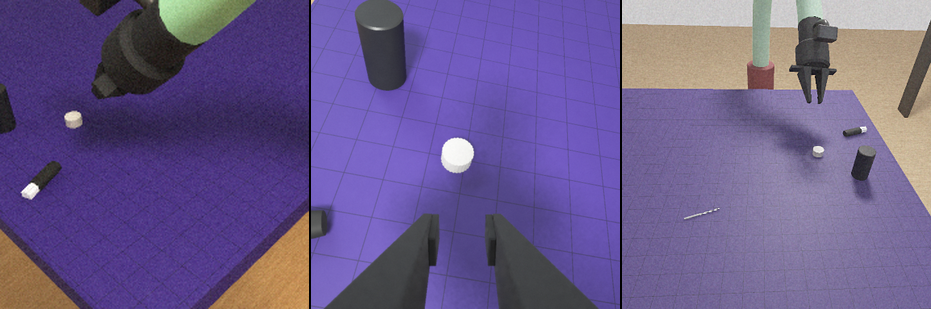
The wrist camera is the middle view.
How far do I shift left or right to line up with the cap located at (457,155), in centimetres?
0.4 cm to the left.
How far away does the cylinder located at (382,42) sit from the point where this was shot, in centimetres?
About 19.0 cm.
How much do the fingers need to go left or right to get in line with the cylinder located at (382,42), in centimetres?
5.2 cm to the left.
